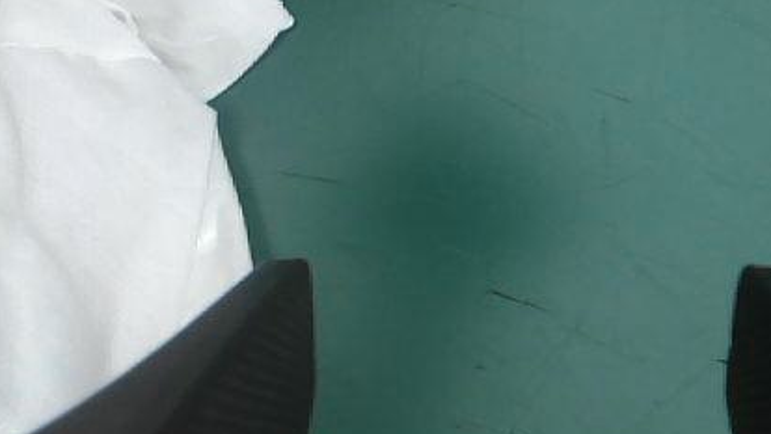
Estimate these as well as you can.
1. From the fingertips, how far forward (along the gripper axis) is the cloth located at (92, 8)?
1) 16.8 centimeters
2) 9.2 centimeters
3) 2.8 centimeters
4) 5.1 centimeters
1
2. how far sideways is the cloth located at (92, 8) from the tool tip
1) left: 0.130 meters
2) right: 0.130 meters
1
